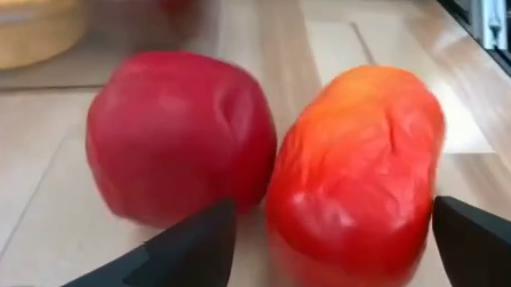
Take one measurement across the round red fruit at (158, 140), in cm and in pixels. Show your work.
Actual size: about 6.2 cm
Opposite edges: (86, 140), (276, 140)
Apparent size = 276 - 86 = 190 px
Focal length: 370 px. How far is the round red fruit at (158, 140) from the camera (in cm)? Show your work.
Distance from the camera = focal length * actual size / apparent size = 370 * 6.2 / 190 = 12.1 cm
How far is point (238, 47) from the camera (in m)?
0.26
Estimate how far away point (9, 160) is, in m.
0.17
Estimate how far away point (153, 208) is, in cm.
12.5
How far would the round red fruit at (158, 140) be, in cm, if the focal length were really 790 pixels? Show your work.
Distance from the camera = focal length * actual size / apparent size = 790 * 6.2 / 190 = 25.8 cm
